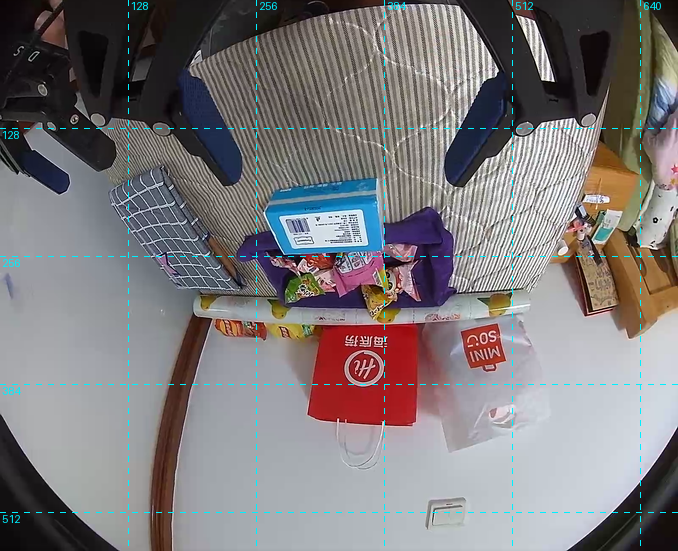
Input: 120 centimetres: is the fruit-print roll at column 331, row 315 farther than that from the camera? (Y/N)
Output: N
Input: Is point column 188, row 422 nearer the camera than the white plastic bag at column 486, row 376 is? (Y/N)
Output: N
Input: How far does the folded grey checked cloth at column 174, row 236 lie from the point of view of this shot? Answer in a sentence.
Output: Looking through the camera, the folded grey checked cloth at column 174, row 236 is about 45.2 centimetres away.
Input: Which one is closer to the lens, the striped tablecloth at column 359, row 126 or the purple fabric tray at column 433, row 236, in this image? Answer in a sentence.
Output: Out of the striped tablecloth at column 359, row 126 and the purple fabric tray at column 433, row 236, closest to the camera is the striped tablecloth.
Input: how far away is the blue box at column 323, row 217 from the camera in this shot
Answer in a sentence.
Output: The camera depth at the blue box at column 323, row 217 is 33.5 centimetres.
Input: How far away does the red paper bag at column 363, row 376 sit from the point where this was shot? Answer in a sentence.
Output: The range from the camera to the red paper bag at column 363, row 376 is 50.6 centimetres.
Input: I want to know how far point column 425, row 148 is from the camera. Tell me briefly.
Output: Point column 425, row 148 sits 29.8 centimetres from the camera.
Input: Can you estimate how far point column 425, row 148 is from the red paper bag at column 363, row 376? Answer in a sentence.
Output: From the red paper bag at column 363, row 376 to point column 425, row 148 it is 44.5 centimetres.
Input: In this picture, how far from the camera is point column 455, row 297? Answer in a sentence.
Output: In this image, the depth of point column 455, row 297 is roughly 51.5 centimetres.
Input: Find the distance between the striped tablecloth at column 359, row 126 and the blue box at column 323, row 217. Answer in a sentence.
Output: A straight line from the striped tablecloth at column 359, row 126 to the blue box at column 323, row 217 would be 12.5 centimetres long.
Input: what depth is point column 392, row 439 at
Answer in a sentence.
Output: Point column 392, row 439 has a depth from the camera of 49.8 centimetres.
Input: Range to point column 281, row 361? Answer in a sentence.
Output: Point column 281, row 361 appears at a camera distance of 69.5 centimetres.
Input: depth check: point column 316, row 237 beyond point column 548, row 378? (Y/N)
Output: N
